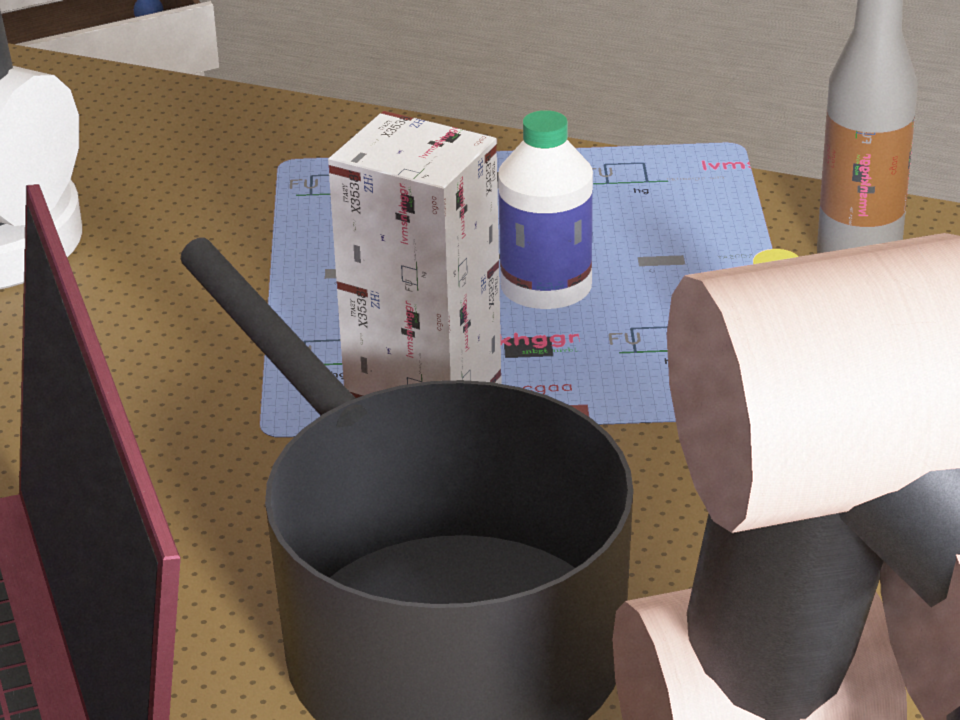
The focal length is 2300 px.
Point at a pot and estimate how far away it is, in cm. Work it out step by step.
Pixel: (438, 536)
Edge pixels: (266, 511), (599, 425)
Span in the image = √((599 − 266)² + (511 − 425)²) = 344 px
True span ≈ 19.6 cm
Depth = focal length × true span ÷ span in the image = 2300 × 19.6 ÷ 344 = 131.0 cm
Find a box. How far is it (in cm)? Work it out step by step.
Pixel: (416, 254)
Edge pixels: (335, 256), (498, 245)
Span in the image = √((498 − 335)² + (256 − 245)²) = 163 px
True span ≈ 10.1 cm
Depth = focal length × true span ÷ span in the image = 2300 × 10.1 ÷ 163 = 142.5 cm
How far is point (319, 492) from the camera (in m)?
1.327
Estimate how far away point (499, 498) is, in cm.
137.3
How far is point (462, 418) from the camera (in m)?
1.346
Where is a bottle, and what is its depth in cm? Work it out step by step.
Pixel: (545, 217)
Edge pixels: (545, 110), (545, 308)
Span in the image = 308 − 110 = 198 px
True span ≈ 13.9 cm
Depth = focal length × true span ÷ span in the image = 2300 × 13.9 ÷ 198 = 161.5 cm
